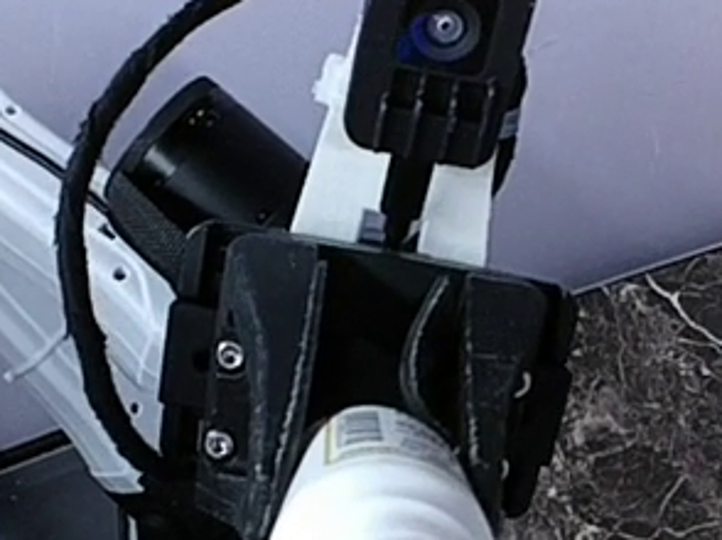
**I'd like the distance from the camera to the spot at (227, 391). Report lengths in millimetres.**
~184 mm.

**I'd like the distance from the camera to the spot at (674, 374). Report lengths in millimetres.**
~620 mm.

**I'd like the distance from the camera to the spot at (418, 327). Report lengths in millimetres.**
~172 mm.

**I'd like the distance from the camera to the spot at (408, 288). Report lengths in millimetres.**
~192 mm.

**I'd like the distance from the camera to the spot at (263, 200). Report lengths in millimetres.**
~273 mm.

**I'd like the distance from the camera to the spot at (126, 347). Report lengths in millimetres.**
~344 mm.

